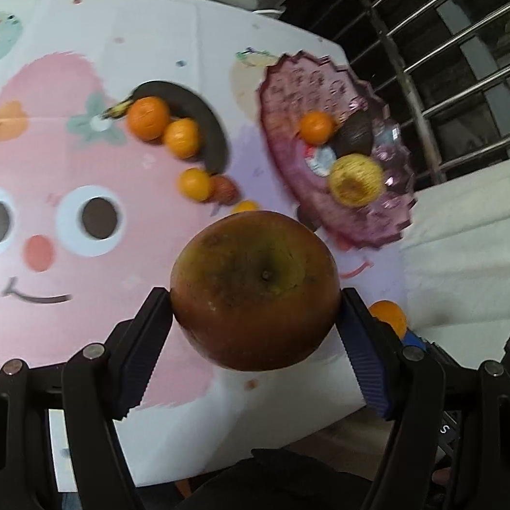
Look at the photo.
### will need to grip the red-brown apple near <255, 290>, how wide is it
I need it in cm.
Approx. 6.0 centimeters

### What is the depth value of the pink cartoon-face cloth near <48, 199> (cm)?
Approx. 23.8 centimeters

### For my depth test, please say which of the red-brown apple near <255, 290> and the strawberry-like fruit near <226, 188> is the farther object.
The strawberry-like fruit

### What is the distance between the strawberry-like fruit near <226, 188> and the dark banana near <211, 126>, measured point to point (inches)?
Approx. 2.8 inches

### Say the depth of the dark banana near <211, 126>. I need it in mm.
Approx. 312 millimeters

